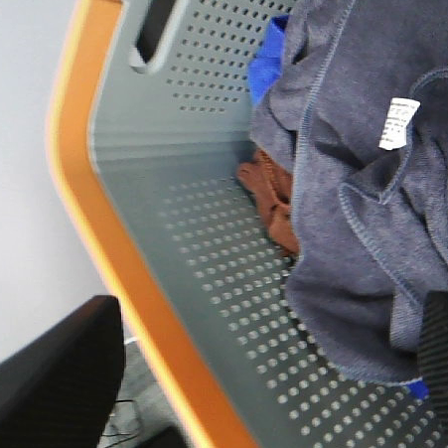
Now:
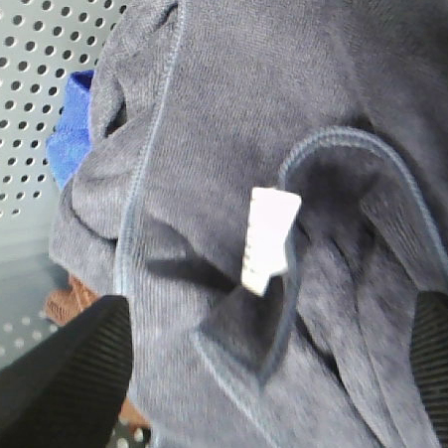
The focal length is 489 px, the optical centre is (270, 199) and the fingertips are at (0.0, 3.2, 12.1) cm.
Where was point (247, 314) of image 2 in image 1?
[375, 175]
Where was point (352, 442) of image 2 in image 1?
[428, 261]
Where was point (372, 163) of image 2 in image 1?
out of view
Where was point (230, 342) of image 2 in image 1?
[364, 186]
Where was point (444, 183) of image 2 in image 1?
out of view
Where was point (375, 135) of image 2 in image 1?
out of view
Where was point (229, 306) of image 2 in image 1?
[363, 172]
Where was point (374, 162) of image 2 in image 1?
out of view
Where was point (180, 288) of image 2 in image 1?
[333, 162]
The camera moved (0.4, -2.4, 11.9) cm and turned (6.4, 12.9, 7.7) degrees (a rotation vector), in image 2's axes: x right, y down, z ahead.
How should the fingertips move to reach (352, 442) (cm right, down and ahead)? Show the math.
In image 1: (428, 261)
Lens distortion: small
Corrected for the turn = (428, 261) rotated by (-6.4, -12.9, -7.7) degrees = (325, 299)
Disparity in y = 299 - 442 = -143 px
Pixels from centre = 299 - 199 = 100 px
Depth = (focal length * move down - pixels from centre * move ahead) / disparity = (489 * (-2.4) - 100 * 11.9) / (-143) = (-1173.6 - 1190) / (-143) = -2363.6 / (-143) = 16.5 cm
Right of the camera = (x - centre x) * depth / focal length = (352 - 270) * 16.5 / 489 = 2.8 cm
Down from the camera = (y - centre y) * depth / focal length = (442 - 199) * 16.5 / 489 = 8.2 cm
Offset = (right, down, depth) - fingertips = (2.8, 8.2, 16.5) - (0.0, 3.2, 12.1) = (2.8, 5.0, 4.4) cm
Between the fingers? no
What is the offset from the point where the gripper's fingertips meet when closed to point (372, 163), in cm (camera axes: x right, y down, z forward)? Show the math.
In image 1: out of view, so can't triangulate
Estimated depth ≈ 15.3 cm
Right of the camera = (x - centre x) * depth / focal length = (372 - 270) * 15.3 / 489 = 3.2 cm
Down from the camera = (y - centre y) * depth / focal length = (163 - 199) * 15.3 / 489 = -1.1 cm
Offset = (right, down, depth) - fingertips = (3.2, -1.1, 15.3) - (0.0, 3.2, 12.1) = (3.2, -4.3, 3.2) cm
Between the fingers? no
